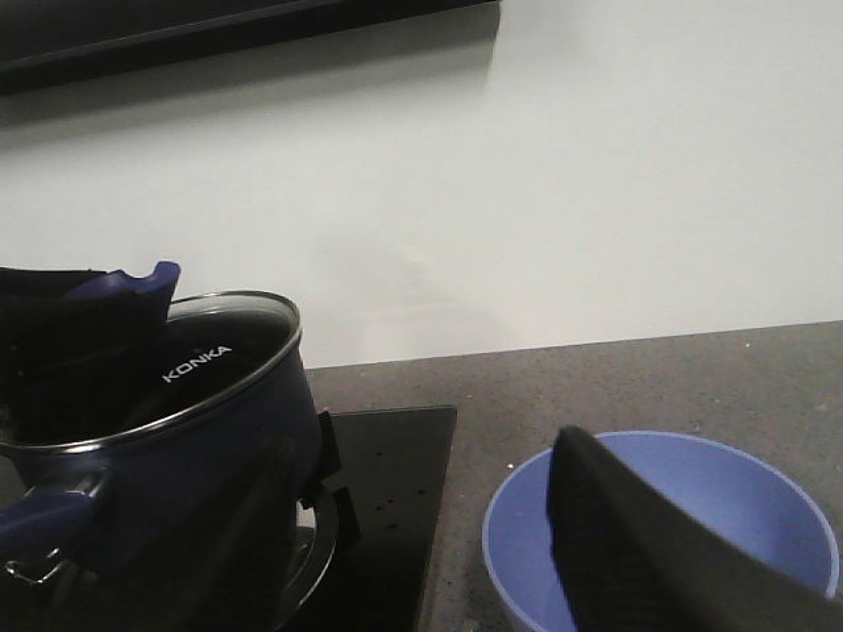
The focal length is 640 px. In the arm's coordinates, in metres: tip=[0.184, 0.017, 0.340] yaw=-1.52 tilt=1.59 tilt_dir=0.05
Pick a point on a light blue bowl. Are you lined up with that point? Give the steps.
Light blue bowl: at (733, 493)
Where the gripper would land if lowered straight down: below the picture
Error right in the picture ≈ 0.127 m
Error up in the picture ≈ 0.178 m
Picture right, in the arm's axes = (cos(yaw), sin(yaw)) = (cos(-1.52), sin(-1.52)) = (0.051, -0.999)
Picture up, in the arm's axes = (-sin(yaw), cos(yaw)) = (0.999, 0.051)
Move = error right × picture right + error up × picture up = 0.127 × (0.051, -0.999) + 0.178 × (0.999, 0.051) = (0.184, -0.118) m
New position = tip + move = (0.184, 0.017) + (0.184, -0.118) = (0.368, -0.101) m
Length of the move = √(0.184² + (-0.118)²) = 0.219 m
Lined up (within 0.02 m)? 0.219 ≥ 0.02, so no
